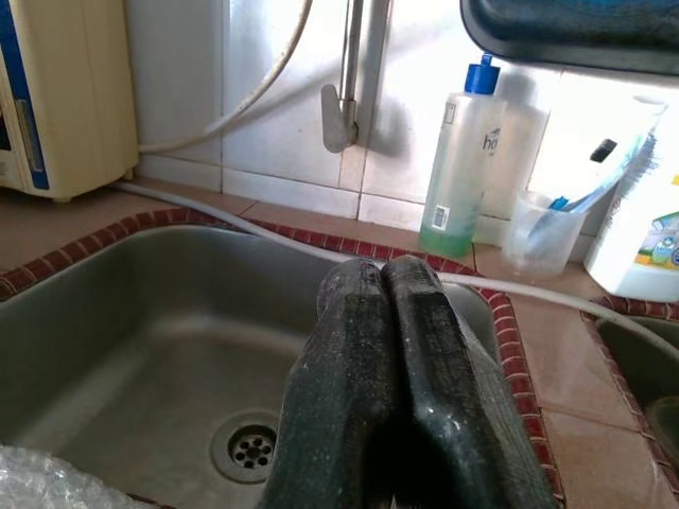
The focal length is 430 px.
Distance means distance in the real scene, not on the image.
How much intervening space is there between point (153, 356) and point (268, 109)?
13.06 inches

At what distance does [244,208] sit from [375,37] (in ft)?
0.84

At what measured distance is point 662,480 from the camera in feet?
0.82

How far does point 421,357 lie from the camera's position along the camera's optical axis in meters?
0.06

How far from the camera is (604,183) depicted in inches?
15.81

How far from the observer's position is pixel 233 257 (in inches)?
20.13

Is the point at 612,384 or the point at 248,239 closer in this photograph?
the point at 612,384

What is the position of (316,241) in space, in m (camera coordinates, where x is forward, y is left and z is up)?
(0.501, 0.025, 0.008)

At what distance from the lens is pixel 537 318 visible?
0.40 metres

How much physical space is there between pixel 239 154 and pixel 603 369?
0.47 meters

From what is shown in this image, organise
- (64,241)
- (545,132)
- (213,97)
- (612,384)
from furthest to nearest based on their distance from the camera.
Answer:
(213,97), (545,132), (64,241), (612,384)

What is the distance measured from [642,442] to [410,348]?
301mm

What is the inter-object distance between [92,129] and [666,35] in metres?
0.57

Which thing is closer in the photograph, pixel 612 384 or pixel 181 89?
pixel 612 384

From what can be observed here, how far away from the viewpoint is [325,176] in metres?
0.56

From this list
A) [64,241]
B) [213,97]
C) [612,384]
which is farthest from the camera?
[213,97]

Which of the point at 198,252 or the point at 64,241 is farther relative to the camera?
the point at 198,252

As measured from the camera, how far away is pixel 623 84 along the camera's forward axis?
1.424 feet

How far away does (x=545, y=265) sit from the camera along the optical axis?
46.0 cm

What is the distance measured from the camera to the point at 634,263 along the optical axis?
0.43m

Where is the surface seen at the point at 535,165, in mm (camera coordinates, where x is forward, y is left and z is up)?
(492, -227, 95)

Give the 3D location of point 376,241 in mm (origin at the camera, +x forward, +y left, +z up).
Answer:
(515, -45, 8)

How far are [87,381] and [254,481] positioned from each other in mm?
202
